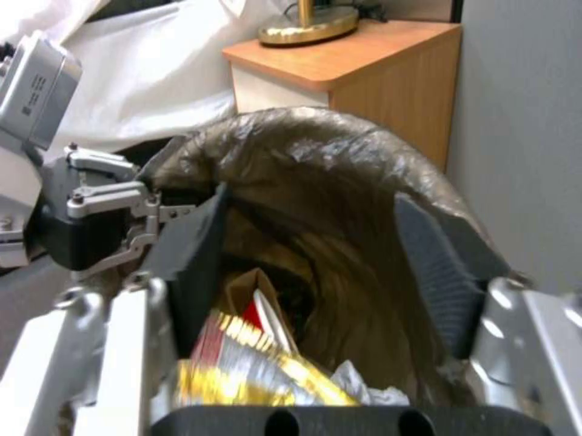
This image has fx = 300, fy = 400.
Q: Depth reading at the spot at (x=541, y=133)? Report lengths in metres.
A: Roughly 0.479 m
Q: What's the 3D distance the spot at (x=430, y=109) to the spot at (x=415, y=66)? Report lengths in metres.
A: Roughly 0.083 m
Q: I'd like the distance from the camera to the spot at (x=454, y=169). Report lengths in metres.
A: Roughly 0.632 m
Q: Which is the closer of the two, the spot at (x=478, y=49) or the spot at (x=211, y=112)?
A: The spot at (x=478, y=49)
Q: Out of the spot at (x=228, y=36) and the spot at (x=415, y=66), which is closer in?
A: The spot at (x=415, y=66)
